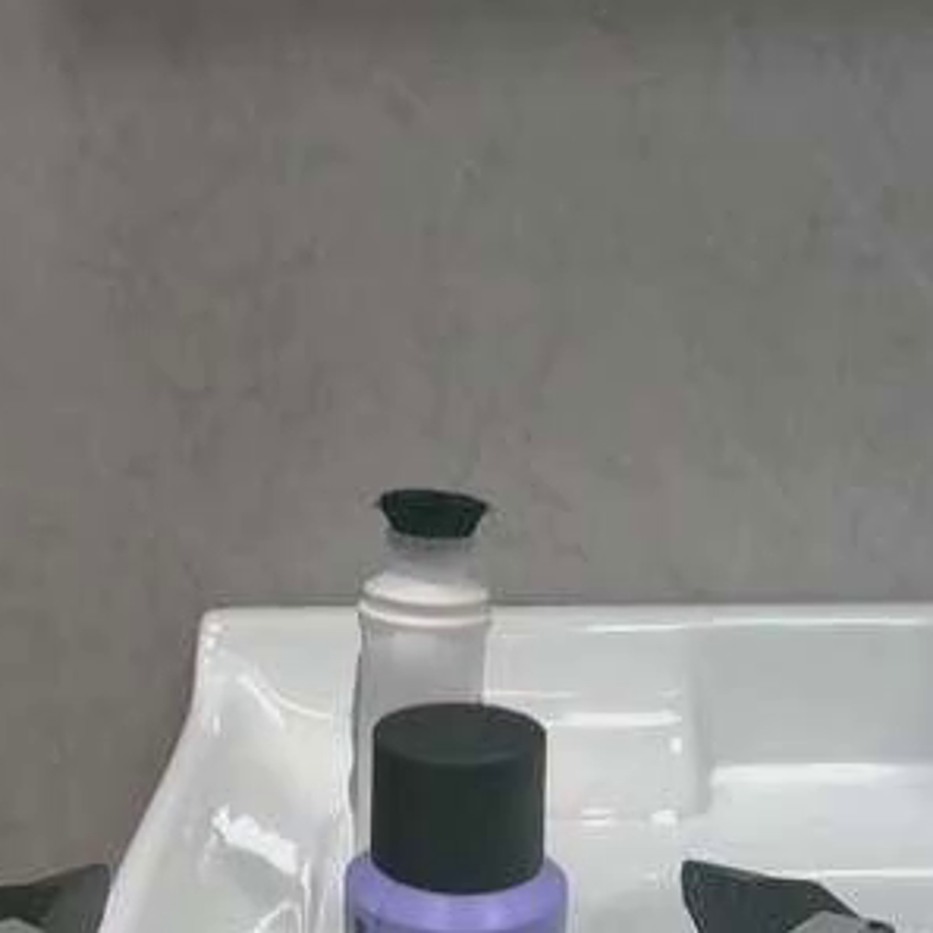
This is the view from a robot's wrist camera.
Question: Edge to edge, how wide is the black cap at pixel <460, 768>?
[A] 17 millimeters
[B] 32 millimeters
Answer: B

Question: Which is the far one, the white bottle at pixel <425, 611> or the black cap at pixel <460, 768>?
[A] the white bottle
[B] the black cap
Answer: A

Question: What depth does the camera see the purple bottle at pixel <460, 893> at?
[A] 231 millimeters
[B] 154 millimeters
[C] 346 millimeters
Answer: A

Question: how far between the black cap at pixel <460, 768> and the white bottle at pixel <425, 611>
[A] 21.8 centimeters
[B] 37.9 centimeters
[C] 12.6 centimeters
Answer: C

